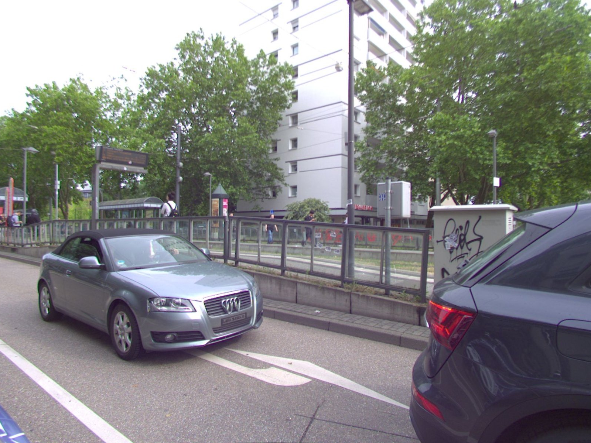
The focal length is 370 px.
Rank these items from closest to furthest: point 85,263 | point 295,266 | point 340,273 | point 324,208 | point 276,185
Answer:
point 85,263
point 340,273
point 295,266
point 324,208
point 276,185

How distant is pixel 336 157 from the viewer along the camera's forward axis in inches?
1571

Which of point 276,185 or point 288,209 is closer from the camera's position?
point 288,209

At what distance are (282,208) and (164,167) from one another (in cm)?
1444

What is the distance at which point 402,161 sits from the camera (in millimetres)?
33877

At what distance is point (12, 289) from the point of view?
8298 millimetres

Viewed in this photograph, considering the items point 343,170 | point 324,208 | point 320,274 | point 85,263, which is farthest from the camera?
point 343,170

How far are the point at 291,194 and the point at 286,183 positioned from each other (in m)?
1.45

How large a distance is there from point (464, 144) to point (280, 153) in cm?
2311

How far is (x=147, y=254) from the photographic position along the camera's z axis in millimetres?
5700

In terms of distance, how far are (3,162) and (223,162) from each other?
3270cm

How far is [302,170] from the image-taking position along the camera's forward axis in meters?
42.7

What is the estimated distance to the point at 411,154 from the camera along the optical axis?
125 feet

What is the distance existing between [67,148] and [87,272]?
43.2m

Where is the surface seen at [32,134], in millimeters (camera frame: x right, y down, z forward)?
(-30259, -9744, 41030)

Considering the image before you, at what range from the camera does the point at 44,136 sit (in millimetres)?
36242

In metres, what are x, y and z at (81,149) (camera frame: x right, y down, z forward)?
(-24.34, -7.96, 40.94)

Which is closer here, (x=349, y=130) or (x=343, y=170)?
(x=349, y=130)

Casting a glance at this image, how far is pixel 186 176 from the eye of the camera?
131ft

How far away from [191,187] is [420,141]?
29070 millimetres

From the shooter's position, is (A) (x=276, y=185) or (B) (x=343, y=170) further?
(A) (x=276, y=185)

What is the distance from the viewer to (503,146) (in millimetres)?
25575

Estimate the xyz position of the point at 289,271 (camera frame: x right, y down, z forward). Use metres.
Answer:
(-0.12, 0.85, 6.42)
